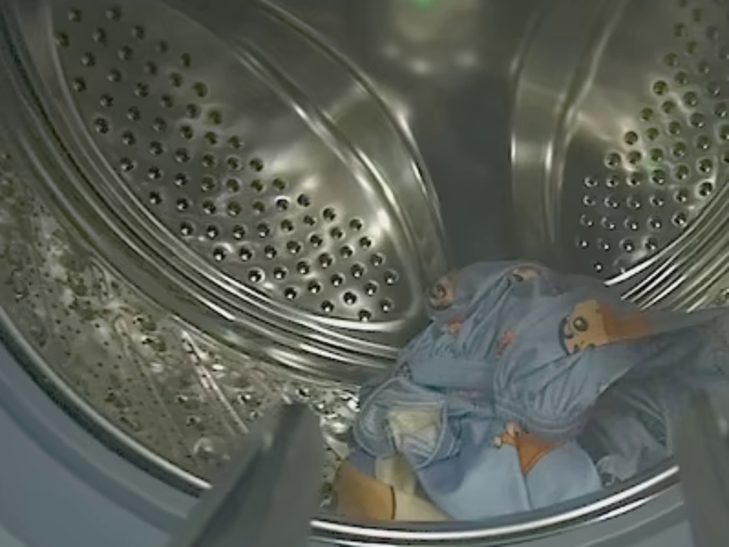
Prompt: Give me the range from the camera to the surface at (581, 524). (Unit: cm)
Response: Depth: 34.5 cm.

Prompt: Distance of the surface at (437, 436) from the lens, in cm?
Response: About 40.7 cm from the camera.

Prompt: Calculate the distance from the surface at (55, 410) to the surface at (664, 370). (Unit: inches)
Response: Looks like 9.5 in.

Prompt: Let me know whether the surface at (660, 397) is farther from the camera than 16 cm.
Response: yes

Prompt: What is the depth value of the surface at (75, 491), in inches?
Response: About 11.6 in from the camera.

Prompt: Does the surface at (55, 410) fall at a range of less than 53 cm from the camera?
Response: yes

